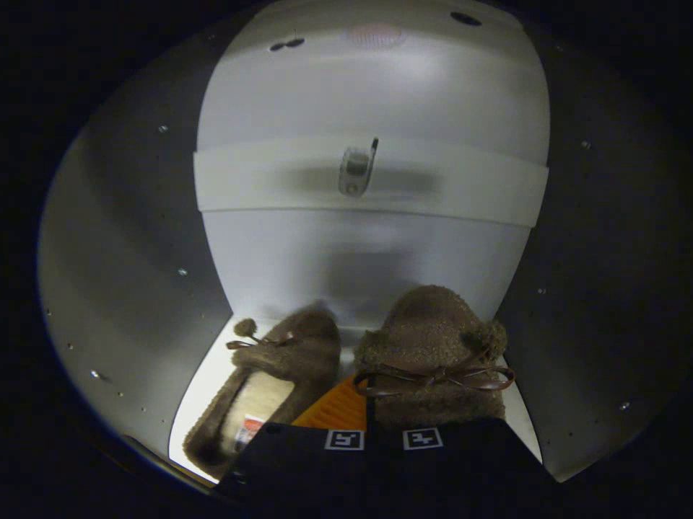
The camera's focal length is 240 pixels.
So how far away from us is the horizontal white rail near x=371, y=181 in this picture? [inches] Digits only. 7.2
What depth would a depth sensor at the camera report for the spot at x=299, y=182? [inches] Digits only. 7.6
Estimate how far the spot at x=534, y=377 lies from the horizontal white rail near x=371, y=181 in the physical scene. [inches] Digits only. 9.9
